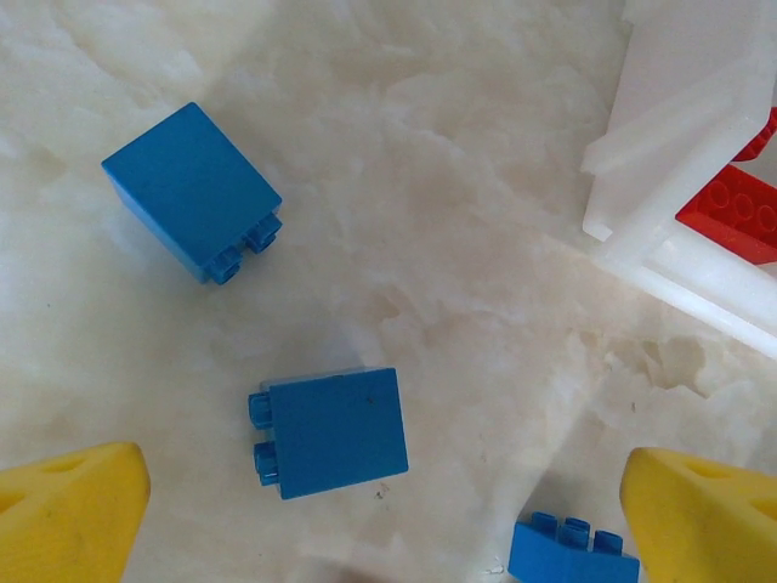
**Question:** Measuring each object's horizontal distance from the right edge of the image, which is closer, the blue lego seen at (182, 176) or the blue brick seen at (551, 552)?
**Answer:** The blue brick

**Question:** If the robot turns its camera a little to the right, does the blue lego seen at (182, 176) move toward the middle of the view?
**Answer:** No

